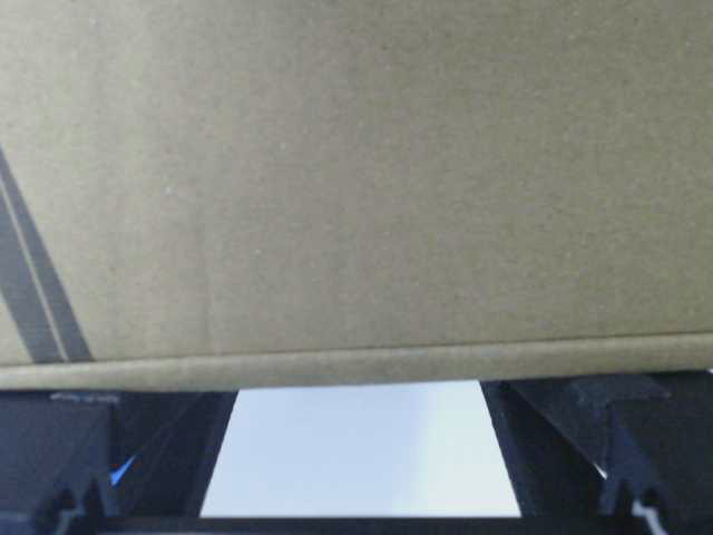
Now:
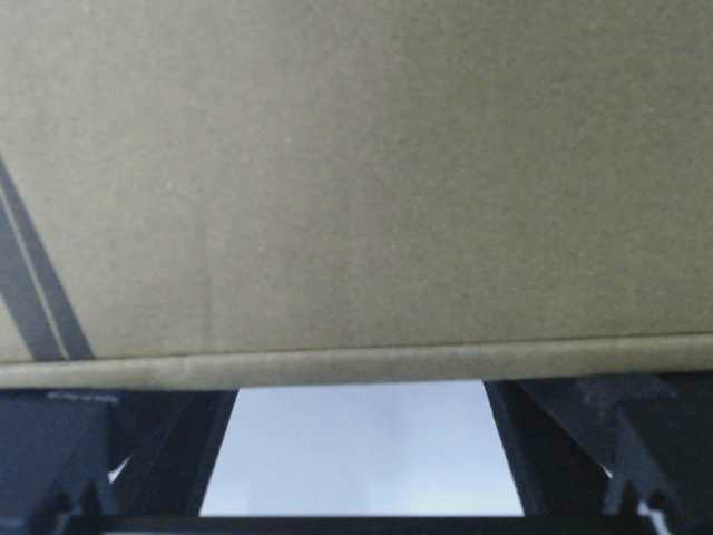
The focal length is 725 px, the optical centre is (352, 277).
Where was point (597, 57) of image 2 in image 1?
out of view
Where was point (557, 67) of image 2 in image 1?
out of view
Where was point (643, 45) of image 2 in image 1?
out of view
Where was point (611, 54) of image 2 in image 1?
out of view
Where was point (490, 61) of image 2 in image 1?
out of view
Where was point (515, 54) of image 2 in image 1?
out of view
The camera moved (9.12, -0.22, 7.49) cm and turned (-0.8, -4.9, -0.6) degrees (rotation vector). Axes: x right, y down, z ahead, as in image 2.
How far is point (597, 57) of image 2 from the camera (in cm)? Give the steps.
In image 1: out of view, so can't triangulate
Depth ≈ 7.9 cm
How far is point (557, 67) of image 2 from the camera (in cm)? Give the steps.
In image 1: out of view, so can't triangulate
Depth ≈ 7.9 cm
